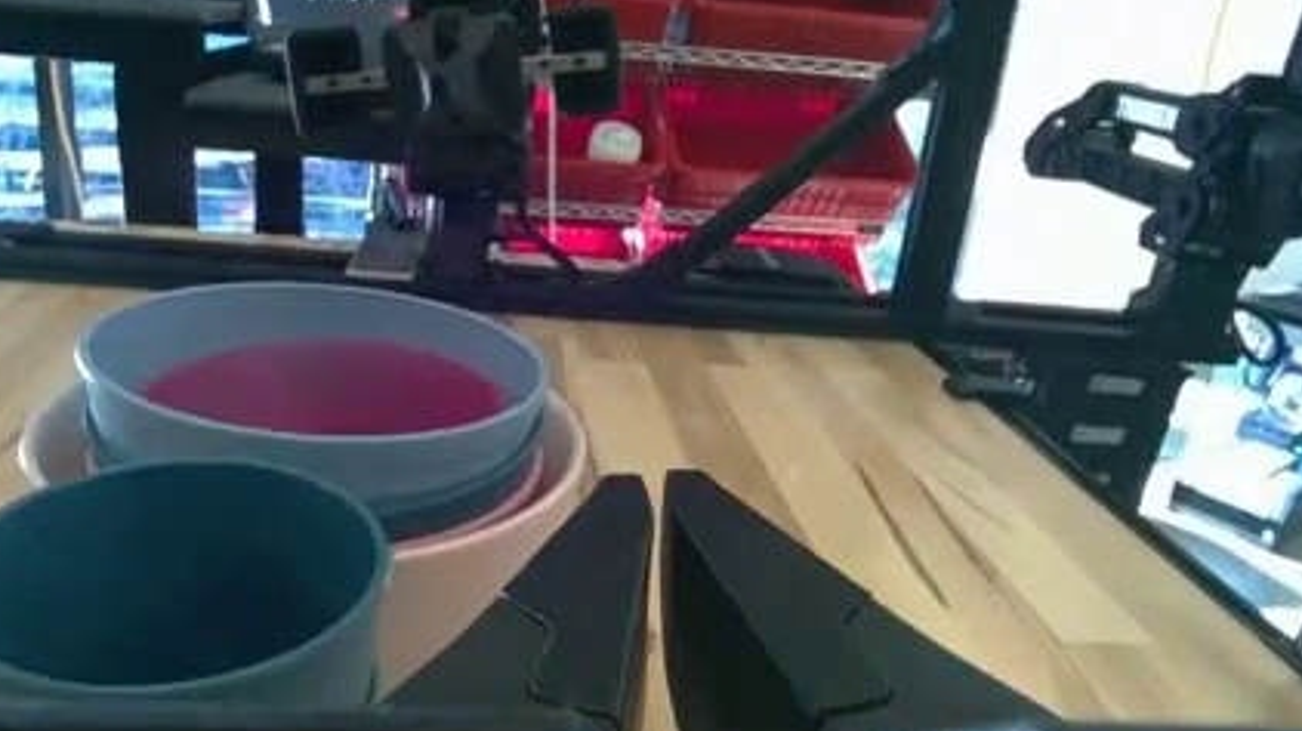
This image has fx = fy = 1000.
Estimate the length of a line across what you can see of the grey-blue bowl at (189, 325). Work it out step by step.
Physical size ≈ 14.9 cm
Opposite edges: (82, 342), (536, 429)
Apparent size = √((536 − 82)² + (429 − 342)²) = 462 px
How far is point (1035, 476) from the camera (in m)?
0.61
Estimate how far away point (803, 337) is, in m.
0.82
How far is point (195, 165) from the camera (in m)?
1.10
